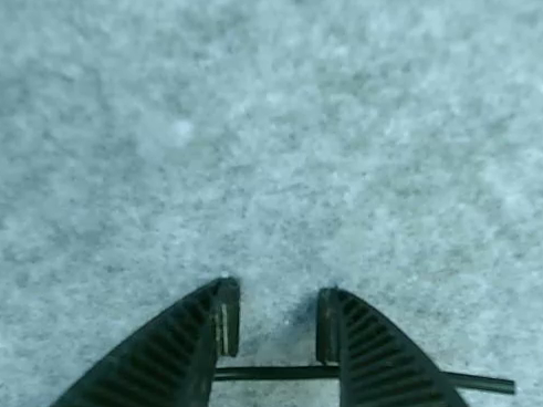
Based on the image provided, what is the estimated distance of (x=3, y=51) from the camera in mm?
87

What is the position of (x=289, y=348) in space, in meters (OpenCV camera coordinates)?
(0.005, 0.038, 0.129)

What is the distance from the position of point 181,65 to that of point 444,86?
4.8 centimetres

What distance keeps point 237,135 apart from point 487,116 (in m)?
0.048

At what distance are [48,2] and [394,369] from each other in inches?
3.43

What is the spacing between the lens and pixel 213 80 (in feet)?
0.298

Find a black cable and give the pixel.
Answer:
[472,383]

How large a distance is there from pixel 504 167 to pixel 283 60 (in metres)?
0.050

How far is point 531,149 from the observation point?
0.326ft

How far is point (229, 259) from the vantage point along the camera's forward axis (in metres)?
0.113

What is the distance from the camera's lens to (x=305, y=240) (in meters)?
0.111

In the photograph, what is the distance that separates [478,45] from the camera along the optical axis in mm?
88

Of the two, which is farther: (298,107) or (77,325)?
(77,325)

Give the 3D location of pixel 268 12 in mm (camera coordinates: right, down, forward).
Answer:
(-1, -32, 85)

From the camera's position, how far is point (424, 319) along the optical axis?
124mm

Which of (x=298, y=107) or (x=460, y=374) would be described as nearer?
(x=298, y=107)

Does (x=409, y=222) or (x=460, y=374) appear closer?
(x=409, y=222)

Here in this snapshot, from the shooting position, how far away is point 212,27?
86 millimetres
